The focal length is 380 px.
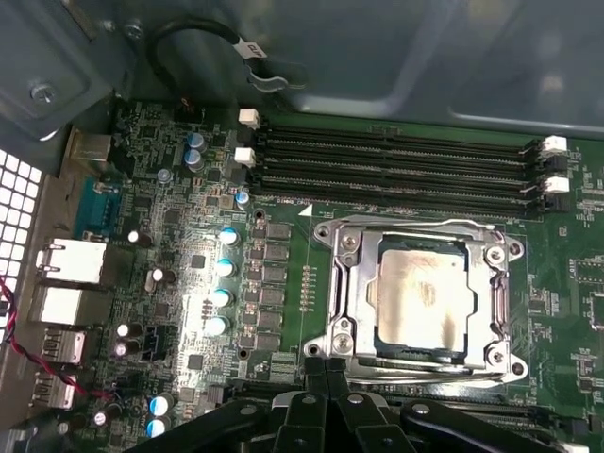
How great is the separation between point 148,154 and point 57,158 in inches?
1.71

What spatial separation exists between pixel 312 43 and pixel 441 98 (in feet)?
0.22

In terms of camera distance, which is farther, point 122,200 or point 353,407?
point 122,200

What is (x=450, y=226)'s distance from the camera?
7.15 inches

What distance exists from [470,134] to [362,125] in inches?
2.19

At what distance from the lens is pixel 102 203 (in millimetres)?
176

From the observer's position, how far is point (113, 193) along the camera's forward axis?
0.605 ft

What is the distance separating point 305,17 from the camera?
0.14m

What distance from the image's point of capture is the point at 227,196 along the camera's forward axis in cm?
18.4

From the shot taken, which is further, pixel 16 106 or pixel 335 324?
pixel 335 324

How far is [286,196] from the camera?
0.19 m

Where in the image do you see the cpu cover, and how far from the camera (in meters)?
(346, 289), 0.173 meters

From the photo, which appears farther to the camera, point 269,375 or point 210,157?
point 210,157

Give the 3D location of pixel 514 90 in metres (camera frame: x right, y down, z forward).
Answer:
(0.096, -0.063, 0.165)

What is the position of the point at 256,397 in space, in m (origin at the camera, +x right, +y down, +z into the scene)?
(-0.019, 0.073, 0.162)

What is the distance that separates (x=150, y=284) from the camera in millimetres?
174

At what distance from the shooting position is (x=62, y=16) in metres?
0.11

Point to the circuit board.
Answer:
[283, 212]

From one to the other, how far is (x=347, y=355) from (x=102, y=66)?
15.3cm
